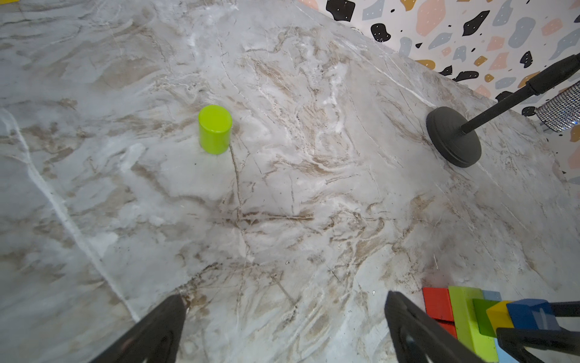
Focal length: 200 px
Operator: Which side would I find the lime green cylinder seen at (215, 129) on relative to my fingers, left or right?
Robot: left
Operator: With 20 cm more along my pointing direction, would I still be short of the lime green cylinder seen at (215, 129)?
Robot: no
